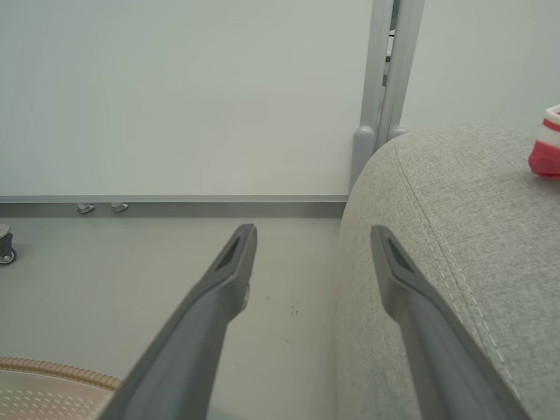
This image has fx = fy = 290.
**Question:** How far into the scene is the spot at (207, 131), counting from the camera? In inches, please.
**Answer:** 22.3in

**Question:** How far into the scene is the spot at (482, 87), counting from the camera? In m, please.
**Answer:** 0.471m

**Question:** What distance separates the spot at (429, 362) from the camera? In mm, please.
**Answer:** 60mm

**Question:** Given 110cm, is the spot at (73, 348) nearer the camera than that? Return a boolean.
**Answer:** true

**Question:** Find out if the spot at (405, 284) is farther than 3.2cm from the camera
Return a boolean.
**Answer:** true

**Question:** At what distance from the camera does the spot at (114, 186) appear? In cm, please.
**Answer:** 66.0cm

